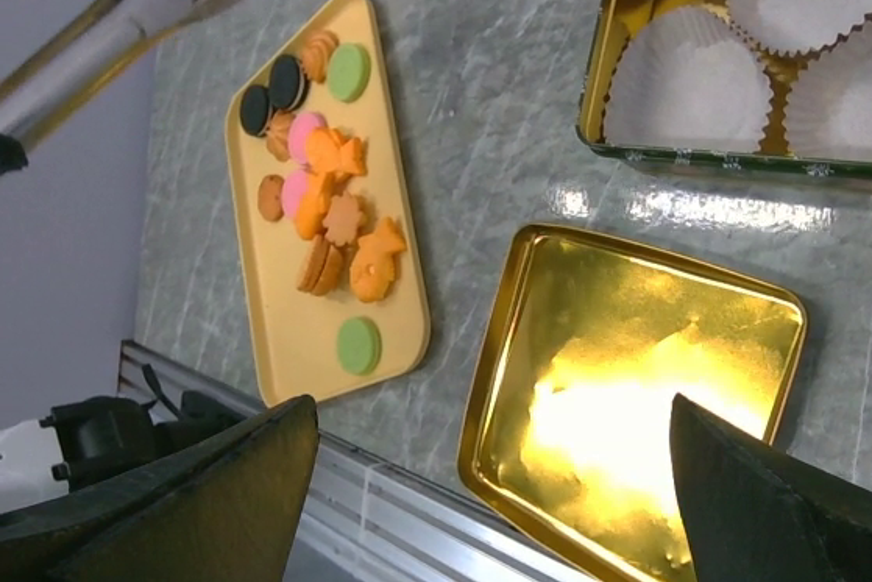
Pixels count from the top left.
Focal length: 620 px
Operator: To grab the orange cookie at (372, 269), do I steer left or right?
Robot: left
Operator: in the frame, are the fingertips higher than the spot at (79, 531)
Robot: yes
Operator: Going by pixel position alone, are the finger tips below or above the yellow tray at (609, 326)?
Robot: below
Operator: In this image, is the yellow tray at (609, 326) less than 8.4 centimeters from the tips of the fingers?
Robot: no
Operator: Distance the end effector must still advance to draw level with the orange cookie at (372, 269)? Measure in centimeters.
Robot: approx. 24.2 centimeters
